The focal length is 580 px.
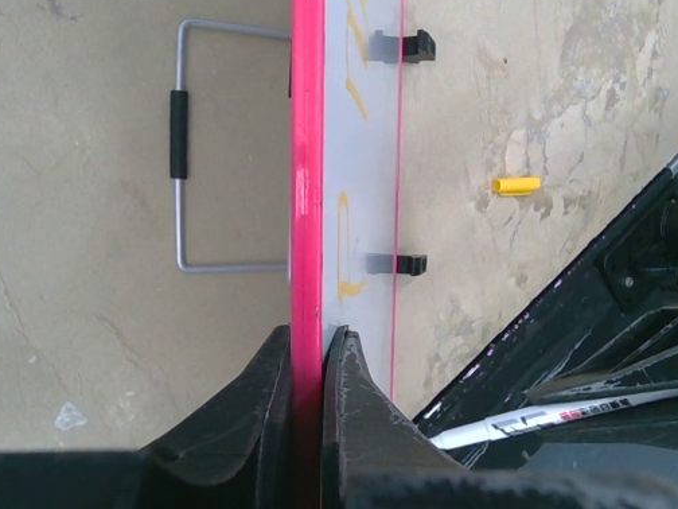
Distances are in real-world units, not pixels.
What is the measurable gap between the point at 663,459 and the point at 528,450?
0.21 m

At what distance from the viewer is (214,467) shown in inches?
2.58

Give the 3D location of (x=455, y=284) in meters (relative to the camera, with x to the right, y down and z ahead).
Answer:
(0.092, 0.024, 0.458)

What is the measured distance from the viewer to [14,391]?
32.7 cm

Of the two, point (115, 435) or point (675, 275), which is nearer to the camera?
point (115, 435)

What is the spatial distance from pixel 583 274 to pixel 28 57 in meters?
0.46

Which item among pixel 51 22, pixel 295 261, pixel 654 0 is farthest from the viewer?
pixel 654 0

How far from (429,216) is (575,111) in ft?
0.57

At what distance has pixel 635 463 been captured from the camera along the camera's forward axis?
584mm

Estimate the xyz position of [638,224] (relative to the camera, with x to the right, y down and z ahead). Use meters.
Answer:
(0.279, -0.028, 0.533)

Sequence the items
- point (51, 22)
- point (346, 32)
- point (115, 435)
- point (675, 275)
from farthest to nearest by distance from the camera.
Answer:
1. point (675, 275)
2. point (115, 435)
3. point (51, 22)
4. point (346, 32)

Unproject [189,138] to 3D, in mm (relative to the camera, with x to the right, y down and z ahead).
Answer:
(-92, -71, 352)

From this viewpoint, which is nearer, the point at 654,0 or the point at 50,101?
the point at 50,101

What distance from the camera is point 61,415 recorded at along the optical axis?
1.115ft

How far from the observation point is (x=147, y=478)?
3.9 cm

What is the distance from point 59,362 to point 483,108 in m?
0.35

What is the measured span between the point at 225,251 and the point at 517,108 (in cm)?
26.3

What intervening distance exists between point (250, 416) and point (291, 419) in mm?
17

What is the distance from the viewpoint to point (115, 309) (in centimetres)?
34.6

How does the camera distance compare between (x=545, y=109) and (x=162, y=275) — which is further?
(x=545, y=109)

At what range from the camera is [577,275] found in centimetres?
51.4

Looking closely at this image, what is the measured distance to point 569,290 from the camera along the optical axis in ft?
1.68

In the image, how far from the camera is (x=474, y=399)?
0.48 m
